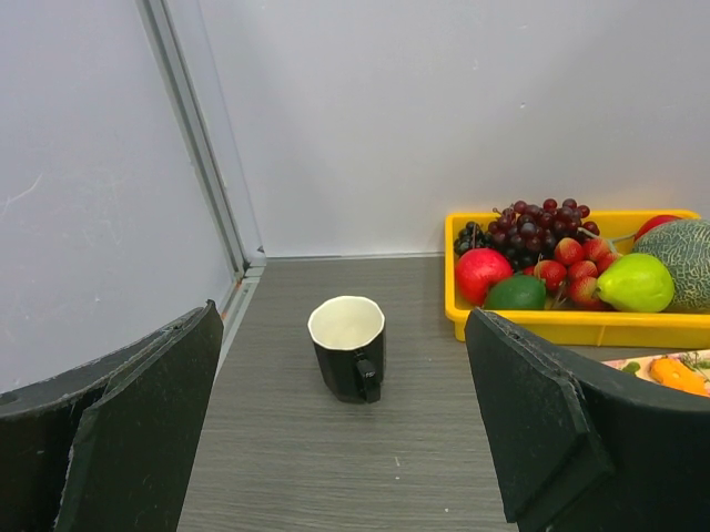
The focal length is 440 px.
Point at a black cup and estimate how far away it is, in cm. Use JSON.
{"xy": [346, 327], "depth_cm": 51.2}
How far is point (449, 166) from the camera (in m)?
0.67
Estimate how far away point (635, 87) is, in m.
0.58
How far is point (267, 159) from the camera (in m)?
0.69
